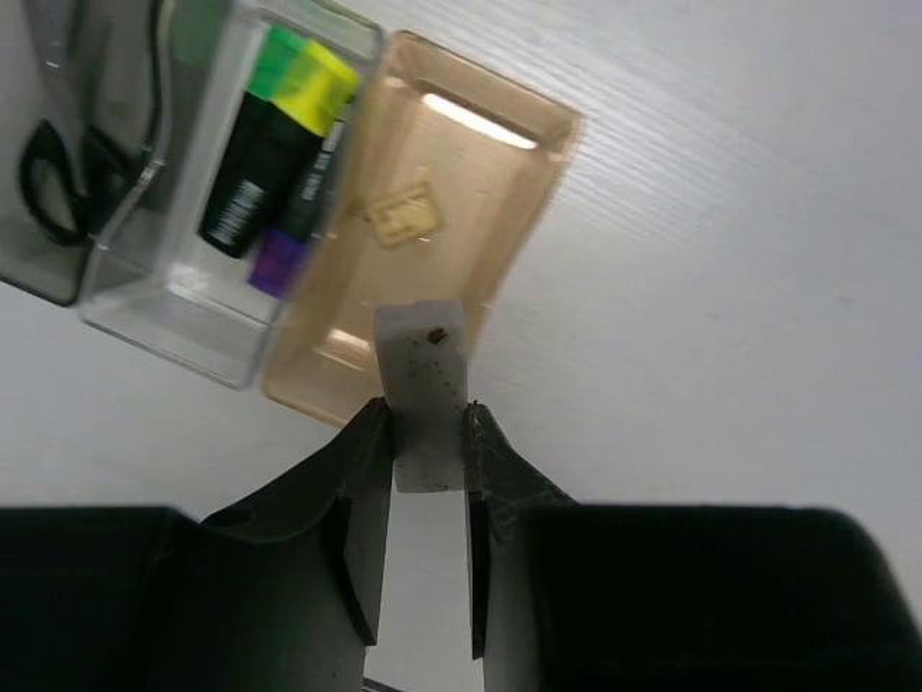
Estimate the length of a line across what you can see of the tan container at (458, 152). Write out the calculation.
Physical span ≈ 15.9 cm
Opposite edges: (331, 421), (491, 73)
Span in the image = √((491 - 331)² + (421 - 73)²) = 383 px
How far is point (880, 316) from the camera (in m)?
0.30
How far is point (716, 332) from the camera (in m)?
0.30
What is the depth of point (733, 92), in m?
0.27
